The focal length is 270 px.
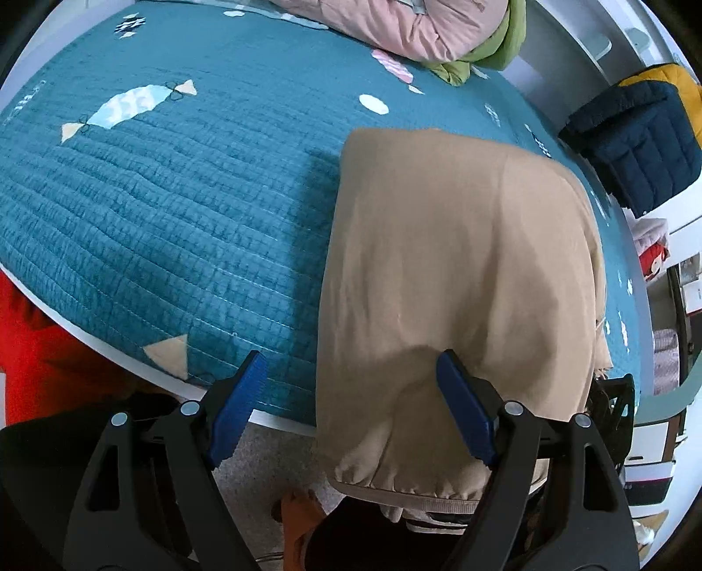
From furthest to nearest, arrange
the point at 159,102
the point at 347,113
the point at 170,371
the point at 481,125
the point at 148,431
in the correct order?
the point at 481,125 → the point at 347,113 → the point at 159,102 → the point at 170,371 → the point at 148,431

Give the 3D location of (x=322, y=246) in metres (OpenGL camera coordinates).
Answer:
(-0.021, 0.027, -0.198)

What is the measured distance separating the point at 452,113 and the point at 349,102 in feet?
0.724

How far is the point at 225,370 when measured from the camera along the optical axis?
0.493 feet

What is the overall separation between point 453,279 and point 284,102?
25.1 cm

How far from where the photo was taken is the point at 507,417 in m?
0.066

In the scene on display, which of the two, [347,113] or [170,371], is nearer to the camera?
[170,371]

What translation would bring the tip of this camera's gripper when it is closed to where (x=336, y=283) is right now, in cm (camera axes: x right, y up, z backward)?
(-0.7, 3.5, -0.6)

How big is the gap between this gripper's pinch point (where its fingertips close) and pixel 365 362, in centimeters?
1.0

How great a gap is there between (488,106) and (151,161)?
68.5 cm

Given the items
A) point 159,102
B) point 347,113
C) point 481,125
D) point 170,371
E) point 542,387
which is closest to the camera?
point 542,387

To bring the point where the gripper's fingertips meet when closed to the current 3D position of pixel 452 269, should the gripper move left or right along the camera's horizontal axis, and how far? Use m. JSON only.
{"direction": "right", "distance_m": 0.048}

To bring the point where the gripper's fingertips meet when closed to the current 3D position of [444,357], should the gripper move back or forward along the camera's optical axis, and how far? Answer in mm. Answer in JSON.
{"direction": "back", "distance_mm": 26}

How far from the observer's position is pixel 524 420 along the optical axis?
2.46 inches

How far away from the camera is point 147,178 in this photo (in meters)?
0.153

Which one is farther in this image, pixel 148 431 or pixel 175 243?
pixel 175 243

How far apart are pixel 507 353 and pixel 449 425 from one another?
0.136 feet

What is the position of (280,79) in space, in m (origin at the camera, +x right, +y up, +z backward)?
(-0.084, 0.243, -0.244)

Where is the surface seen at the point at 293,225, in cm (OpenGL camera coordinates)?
(-4.3, 4.3, -19.3)

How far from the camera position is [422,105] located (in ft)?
1.123

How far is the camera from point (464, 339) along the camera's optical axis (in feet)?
0.367

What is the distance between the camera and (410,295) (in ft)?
0.405

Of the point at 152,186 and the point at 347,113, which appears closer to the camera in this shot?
the point at 152,186

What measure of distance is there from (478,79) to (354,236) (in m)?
0.815

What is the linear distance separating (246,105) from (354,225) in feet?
0.654

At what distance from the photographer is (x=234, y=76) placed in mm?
219

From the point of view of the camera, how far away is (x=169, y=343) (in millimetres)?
139
